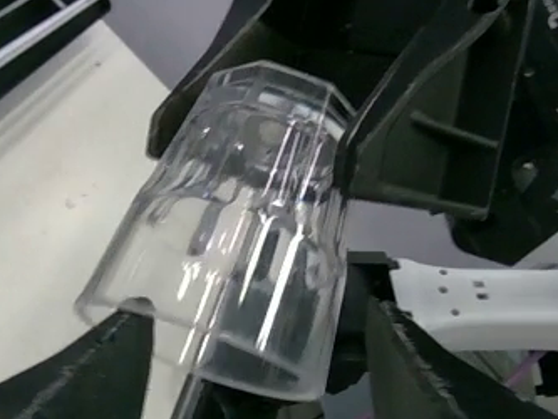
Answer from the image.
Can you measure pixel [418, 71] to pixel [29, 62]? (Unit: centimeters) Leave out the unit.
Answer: 37.2
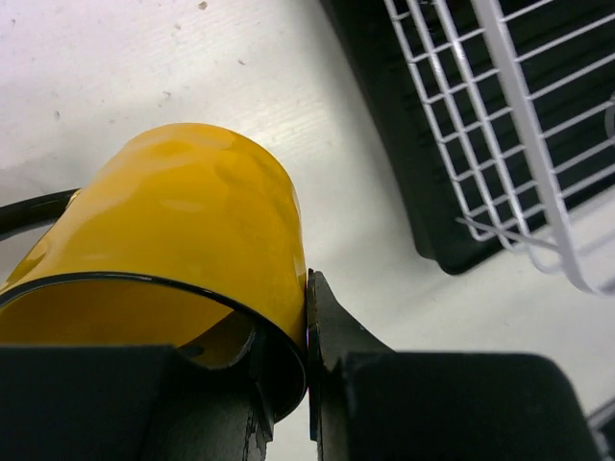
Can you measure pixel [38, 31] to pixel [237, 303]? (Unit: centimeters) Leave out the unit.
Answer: 27.9
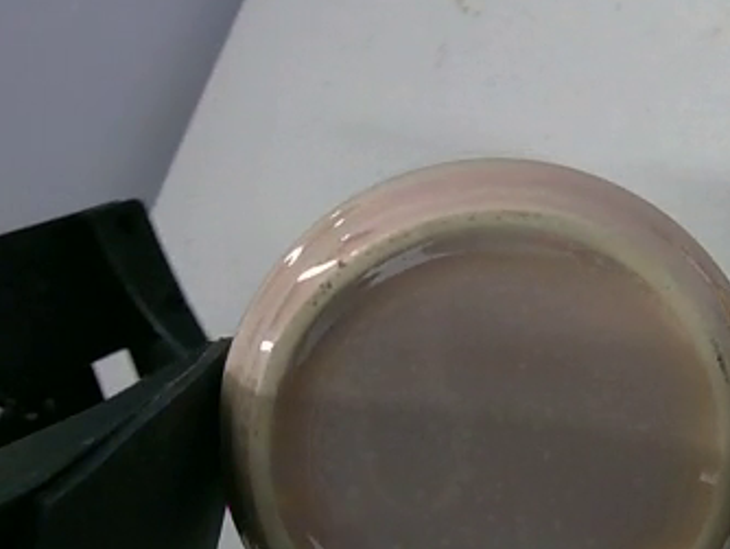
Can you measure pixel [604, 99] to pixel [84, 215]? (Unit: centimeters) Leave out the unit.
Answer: 31.9
